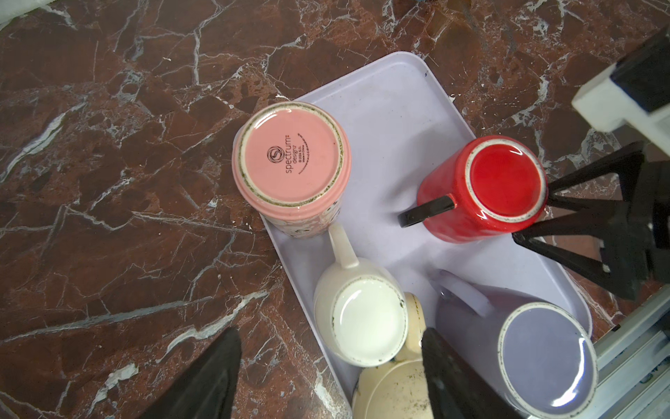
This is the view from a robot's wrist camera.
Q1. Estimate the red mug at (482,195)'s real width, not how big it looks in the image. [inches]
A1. 3.1

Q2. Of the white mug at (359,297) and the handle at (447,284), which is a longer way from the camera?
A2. handle

